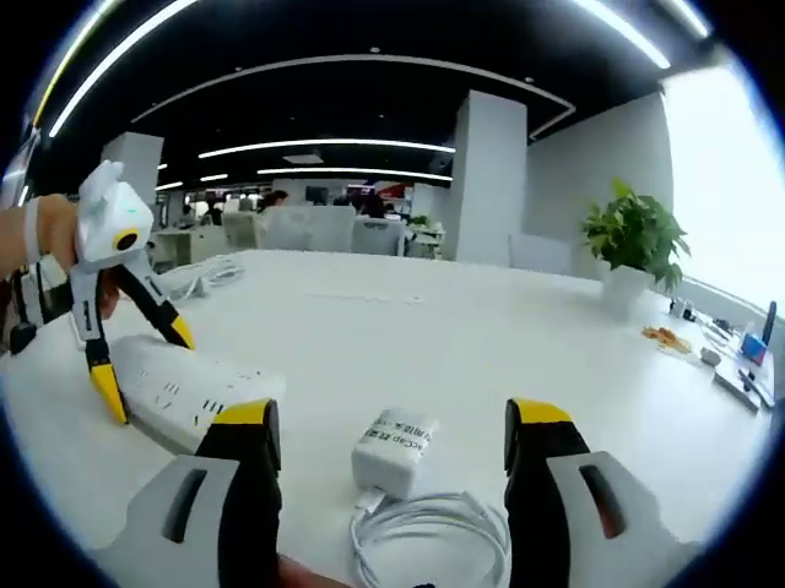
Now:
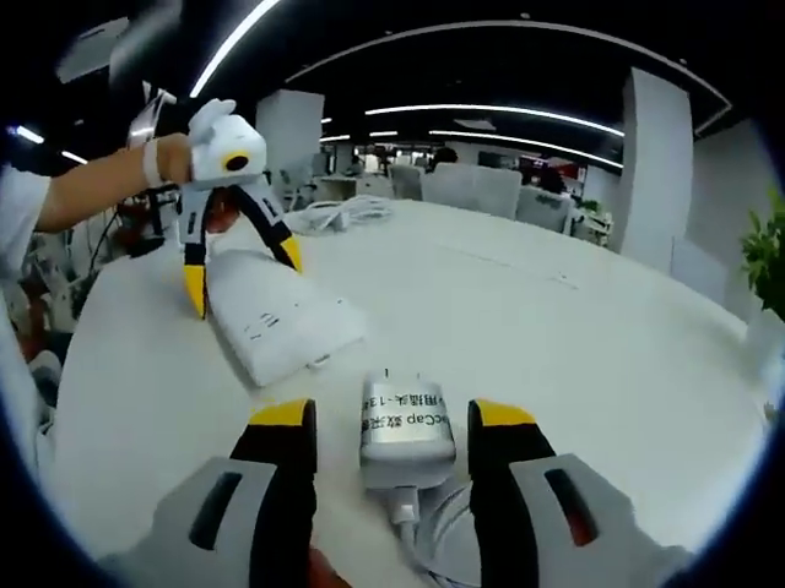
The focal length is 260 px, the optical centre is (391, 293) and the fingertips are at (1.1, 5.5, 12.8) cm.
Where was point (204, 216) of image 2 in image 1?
[96, 304]
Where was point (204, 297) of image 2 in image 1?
[121, 399]
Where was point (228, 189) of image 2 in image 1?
[113, 269]
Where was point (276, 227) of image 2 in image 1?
[163, 307]
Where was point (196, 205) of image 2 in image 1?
[87, 291]
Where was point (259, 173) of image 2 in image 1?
[140, 248]
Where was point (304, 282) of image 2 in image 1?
[209, 360]
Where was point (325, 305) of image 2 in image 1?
[251, 383]
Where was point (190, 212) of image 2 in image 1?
[82, 301]
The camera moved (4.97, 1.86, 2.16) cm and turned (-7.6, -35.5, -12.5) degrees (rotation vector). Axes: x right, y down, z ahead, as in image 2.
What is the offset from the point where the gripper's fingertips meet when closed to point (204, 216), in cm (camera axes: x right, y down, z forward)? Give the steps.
In image 1: (96, 304)
Lens distortion: too large to triangulate
Depth by eye ≈ 19.5 cm
Right of the camera ≈ -18.2 cm
Down from the camera ≈ -7.5 cm
Offset = (right, down, depth) − fingertips = (-18.2, -7.5, 19.5) − (1.1, 5.5, 12.8) = (-19.3, -13.0, 6.7) cm
If I closed now, would that point be between the fingertips? no
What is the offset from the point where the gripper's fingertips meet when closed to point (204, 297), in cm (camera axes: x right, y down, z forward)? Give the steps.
In image 1: (121, 399)
Lens distortion: too large to triangulate
Depth by eye ≈ 19.5 cm
Right of the camera ≈ -17.4 cm
Down from the camera ≈ 0.3 cm
Offset = (right, down, depth) − fingertips = (-17.4, 0.3, 19.5) − (1.1, 5.5, 12.8) = (-18.5, -5.2, 6.7) cm
If I closed now, would that point be between the fingertips? no
